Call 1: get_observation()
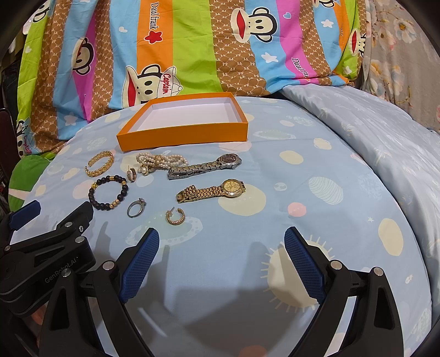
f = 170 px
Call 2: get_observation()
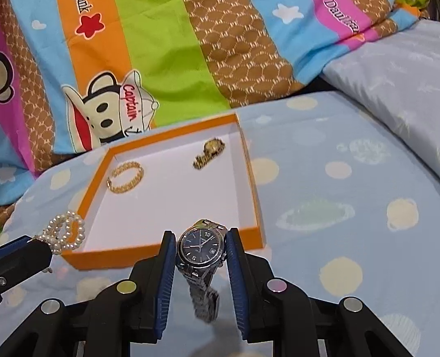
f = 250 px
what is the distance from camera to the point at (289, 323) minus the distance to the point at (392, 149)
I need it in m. Roughly -0.192 metres
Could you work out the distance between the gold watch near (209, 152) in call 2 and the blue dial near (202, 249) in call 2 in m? Roughly 0.225 metres
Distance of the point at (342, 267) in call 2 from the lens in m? Roughly 0.180 metres
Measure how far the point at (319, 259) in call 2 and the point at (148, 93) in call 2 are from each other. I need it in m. Roughly 0.448 metres
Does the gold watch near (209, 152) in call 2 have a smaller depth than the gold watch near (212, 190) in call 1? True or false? False
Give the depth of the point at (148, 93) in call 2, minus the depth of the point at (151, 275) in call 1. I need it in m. 0.372 metres
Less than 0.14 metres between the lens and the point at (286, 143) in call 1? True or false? False
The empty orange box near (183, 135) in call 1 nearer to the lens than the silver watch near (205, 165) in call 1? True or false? False
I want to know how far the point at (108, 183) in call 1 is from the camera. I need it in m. Roughly 0.200 metres
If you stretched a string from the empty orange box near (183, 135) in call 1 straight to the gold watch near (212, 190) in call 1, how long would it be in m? Roughly 0.113 metres
